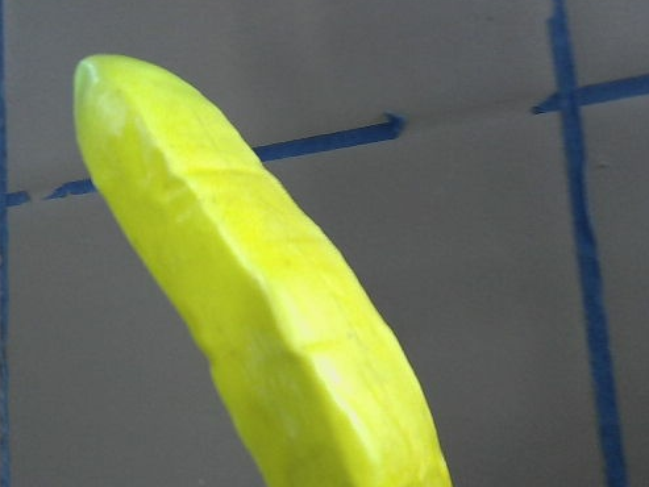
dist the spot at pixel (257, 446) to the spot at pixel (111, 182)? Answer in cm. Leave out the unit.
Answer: 6.7
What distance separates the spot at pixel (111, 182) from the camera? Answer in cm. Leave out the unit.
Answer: 13.8
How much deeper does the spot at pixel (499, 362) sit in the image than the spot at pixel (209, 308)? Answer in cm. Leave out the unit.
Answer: 19.2
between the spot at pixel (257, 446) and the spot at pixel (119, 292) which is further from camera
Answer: spot at pixel (119, 292)
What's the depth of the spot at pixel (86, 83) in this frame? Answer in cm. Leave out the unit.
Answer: 13.9
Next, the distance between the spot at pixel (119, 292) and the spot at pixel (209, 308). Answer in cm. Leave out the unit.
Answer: 30.5
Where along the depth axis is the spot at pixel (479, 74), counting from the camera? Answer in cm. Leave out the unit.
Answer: 33.8
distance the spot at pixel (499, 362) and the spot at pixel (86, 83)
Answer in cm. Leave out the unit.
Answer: 25.3
